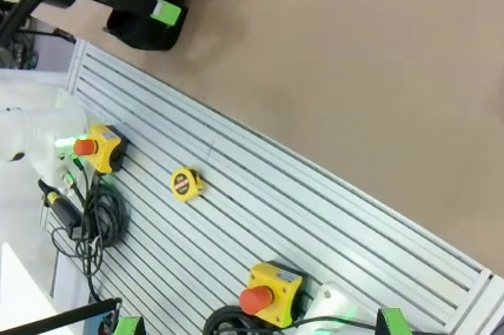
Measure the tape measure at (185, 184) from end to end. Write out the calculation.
Actual size ≈ 6.5 cm
Endpoints: (175, 170), (196, 198)
Apparent size = √((196 − 175)² + (198 − 170)²) = 35 px
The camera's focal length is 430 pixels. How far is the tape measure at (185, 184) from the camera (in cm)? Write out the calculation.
Distance from the camera = focal length × actual size / apparent size = 430 × 6.5 / 35 = 79.9 cm
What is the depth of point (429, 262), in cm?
54.3
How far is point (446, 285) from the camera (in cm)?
53.1
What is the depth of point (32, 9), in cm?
36.2
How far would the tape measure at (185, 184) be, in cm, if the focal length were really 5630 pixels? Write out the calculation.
Distance from the camera = focal length × actual size / apparent size = 5630 × 6.5 / 35 = 1045.6 cm
